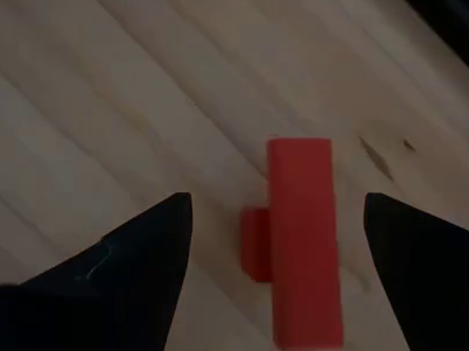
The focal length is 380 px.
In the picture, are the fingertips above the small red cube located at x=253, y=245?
yes
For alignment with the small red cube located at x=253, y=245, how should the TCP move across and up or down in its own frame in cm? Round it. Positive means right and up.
(-1, -4)
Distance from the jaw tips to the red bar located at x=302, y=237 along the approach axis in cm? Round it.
2
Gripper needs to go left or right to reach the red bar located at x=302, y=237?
right
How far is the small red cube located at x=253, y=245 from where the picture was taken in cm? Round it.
15
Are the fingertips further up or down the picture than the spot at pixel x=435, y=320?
up
